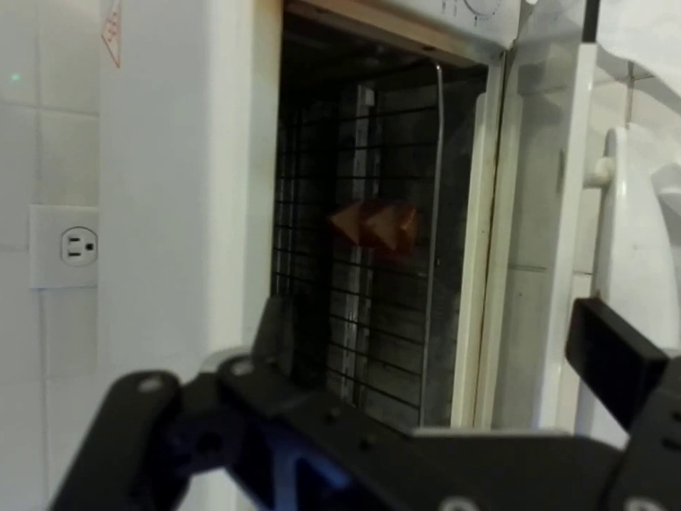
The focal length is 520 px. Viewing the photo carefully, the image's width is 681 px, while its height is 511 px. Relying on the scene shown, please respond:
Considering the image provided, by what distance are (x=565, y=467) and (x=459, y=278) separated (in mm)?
264

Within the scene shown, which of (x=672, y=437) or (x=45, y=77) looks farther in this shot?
(x=45, y=77)

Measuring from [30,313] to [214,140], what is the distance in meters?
0.30

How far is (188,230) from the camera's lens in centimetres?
25.8

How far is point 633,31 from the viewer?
0.914 feet

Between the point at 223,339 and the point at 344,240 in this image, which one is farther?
the point at 344,240

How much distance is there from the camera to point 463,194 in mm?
352

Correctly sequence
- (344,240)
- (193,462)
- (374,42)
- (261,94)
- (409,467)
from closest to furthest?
(409,467)
(193,462)
(261,94)
(374,42)
(344,240)

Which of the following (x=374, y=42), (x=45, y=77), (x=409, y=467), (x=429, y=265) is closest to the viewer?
(x=409, y=467)

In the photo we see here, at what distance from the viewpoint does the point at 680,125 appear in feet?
0.89

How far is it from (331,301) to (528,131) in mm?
188

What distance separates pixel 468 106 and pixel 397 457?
0.31m

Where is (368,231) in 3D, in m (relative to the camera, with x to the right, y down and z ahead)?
(0.018, -0.016, 0.333)

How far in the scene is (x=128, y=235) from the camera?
33.1 cm

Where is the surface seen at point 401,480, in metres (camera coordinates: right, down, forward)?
(0.009, 0.032, 0.074)

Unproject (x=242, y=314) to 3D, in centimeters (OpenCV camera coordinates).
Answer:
(-4.5, 2.7, 23.6)

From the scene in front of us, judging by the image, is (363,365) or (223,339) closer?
(223,339)

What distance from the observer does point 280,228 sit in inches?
18.62

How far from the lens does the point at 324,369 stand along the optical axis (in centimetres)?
41.9

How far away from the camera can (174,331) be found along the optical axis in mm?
275

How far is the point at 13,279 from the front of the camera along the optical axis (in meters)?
0.42

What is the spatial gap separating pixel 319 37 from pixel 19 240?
306mm

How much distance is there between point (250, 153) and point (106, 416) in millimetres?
141
